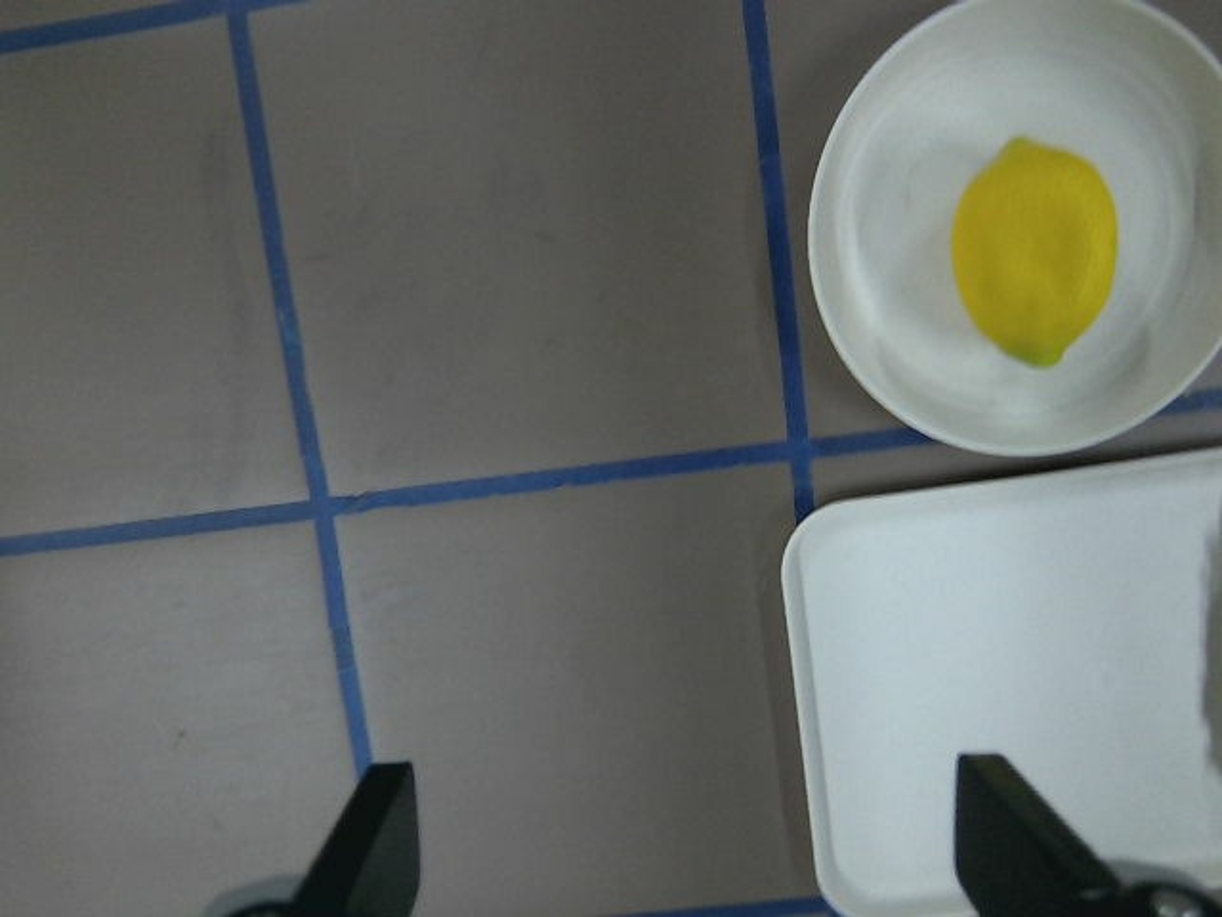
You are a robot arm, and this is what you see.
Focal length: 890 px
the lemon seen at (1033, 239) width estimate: 2.9 inches
